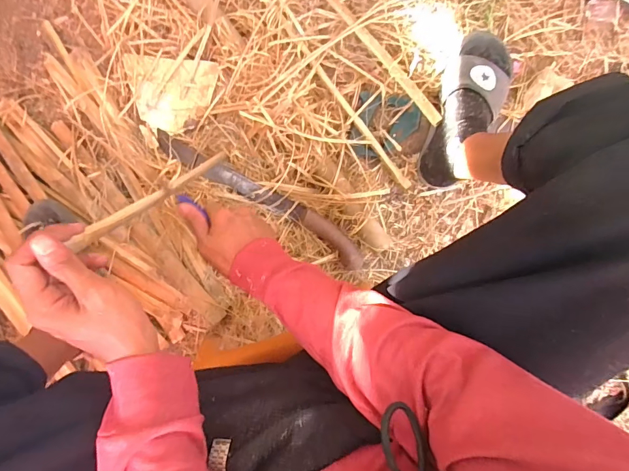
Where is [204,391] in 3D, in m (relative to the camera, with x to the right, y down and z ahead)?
(-0.103, 0.146, 0.369)

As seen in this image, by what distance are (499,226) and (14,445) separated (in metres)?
0.412

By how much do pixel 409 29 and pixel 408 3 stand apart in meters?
0.040

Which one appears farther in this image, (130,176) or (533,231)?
(130,176)

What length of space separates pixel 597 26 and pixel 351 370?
28.85 inches

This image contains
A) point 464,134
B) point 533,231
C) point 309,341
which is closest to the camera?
point 533,231

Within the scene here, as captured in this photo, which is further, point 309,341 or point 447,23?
point 447,23

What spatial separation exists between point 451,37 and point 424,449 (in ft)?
2.074

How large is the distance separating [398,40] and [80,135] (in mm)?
584

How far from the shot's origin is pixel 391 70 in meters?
0.626

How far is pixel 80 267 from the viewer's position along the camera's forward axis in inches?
11.77

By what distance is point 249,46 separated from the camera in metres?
0.638

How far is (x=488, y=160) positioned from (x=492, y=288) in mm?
269

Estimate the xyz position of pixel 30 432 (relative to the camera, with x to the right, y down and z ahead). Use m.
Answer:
(-0.216, 0.150, 0.296)

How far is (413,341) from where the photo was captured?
32.4 cm

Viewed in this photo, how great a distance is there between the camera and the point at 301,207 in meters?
0.690

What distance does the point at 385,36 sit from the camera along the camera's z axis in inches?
26.72

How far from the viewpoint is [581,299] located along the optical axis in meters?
0.275

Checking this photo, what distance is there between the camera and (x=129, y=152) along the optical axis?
0.682 meters

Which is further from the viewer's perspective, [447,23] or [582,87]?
[447,23]

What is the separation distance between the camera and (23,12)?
28.90 inches

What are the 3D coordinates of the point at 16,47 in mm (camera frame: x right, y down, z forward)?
(-559, -353, 731)

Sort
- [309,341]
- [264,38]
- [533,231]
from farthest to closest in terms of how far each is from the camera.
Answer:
[264,38] → [309,341] → [533,231]
